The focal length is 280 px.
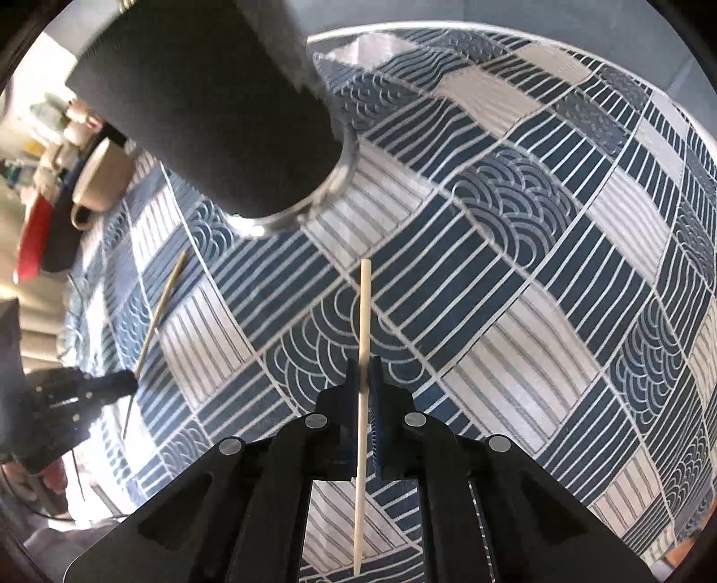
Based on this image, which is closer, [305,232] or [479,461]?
[479,461]

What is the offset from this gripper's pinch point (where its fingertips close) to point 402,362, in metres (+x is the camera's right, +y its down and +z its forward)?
(0.022, -0.004, 0.007)

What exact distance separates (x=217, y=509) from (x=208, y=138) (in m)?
0.130

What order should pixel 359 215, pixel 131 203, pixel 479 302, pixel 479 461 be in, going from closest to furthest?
pixel 479 461
pixel 479 302
pixel 359 215
pixel 131 203

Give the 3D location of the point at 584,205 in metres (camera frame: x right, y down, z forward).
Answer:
(0.147, -0.061, 0.125)

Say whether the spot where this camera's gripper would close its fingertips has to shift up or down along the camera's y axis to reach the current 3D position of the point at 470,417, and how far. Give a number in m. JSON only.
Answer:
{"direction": "down", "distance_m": 0.023}

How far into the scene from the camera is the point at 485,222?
14.0 cm

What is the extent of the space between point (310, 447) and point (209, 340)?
0.428 feet

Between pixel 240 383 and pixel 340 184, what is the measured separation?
13.8cm

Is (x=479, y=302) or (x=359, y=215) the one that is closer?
(x=479, y=302)

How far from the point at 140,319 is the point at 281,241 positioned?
0.159 meters

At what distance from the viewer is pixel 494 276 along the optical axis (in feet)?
0.437

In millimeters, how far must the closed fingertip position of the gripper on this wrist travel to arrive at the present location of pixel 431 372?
36

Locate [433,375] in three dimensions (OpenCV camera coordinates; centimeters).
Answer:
(3.8, 3.8, 13.1)

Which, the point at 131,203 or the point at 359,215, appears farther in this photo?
the point at 131,203

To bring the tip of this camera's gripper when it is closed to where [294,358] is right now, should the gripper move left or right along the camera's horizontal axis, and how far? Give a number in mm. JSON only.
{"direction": "left", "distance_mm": 37}

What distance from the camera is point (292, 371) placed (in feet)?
0.488

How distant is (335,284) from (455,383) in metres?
0.083

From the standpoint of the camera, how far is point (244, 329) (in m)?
0.162

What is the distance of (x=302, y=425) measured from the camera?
77 mm

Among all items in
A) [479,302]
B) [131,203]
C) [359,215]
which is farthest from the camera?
[131,203]

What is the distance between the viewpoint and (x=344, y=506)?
124mm

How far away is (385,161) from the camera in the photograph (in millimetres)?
164

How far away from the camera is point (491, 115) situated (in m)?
0.153

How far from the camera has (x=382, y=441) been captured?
0.239 ft

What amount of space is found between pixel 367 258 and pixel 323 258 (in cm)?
2.6

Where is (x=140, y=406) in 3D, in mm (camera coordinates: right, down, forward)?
(-193, 95, 174)
